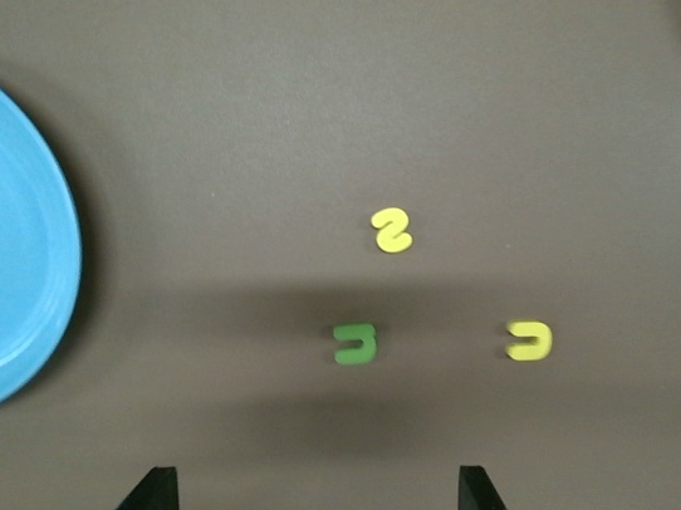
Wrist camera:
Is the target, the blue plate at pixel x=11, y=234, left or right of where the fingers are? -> left
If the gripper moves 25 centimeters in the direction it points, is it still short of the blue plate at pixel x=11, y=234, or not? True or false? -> false
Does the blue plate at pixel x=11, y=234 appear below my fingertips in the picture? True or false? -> false
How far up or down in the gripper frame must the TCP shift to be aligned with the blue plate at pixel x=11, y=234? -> 8.5 centimeters up
